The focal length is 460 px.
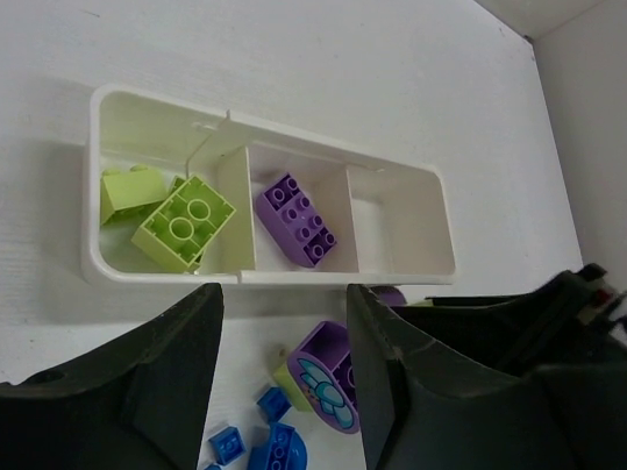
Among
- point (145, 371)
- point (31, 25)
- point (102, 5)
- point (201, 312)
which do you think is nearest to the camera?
point (145, 371)

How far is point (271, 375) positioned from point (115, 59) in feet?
0.747

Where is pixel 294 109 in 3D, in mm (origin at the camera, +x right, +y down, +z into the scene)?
(-15, -103, 377)

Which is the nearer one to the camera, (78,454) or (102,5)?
(78,454)

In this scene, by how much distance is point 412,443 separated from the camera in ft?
0.226

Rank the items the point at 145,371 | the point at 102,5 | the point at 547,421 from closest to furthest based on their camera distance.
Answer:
the point at 547,421 < the point at 145,371 < the point at 102,5

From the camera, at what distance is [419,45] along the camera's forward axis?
21.01 inches

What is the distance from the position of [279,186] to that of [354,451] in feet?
0.651

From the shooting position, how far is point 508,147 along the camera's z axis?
24.15 inches

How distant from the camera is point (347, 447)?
32.4cm

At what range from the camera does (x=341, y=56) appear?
435mm

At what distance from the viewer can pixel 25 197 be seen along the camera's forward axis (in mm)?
236

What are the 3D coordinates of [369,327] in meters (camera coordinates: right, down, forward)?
(0.013, 0.022, 0.109)

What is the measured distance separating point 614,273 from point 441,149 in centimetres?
39.2

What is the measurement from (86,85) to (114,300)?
0.131 metres

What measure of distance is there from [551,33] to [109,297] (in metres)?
0.857

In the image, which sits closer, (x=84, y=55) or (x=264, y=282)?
(x=264, y=282)

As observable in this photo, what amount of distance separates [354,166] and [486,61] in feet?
1.376

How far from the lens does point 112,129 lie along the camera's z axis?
247 mm

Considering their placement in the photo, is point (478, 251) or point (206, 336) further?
point (478, 251)

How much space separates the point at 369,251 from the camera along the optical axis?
1.265 feet

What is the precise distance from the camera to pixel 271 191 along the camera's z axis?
1.007ft

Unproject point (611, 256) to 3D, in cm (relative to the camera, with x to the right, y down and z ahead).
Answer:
(45.3, 3.3, 69.0)
